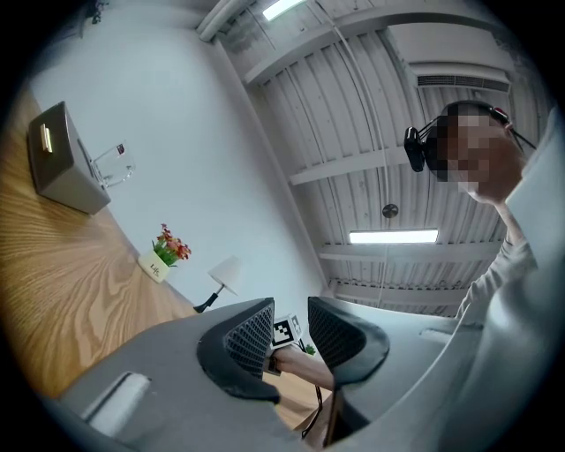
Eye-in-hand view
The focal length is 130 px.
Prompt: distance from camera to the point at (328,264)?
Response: 3.244 metres

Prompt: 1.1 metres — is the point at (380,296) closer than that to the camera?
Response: No

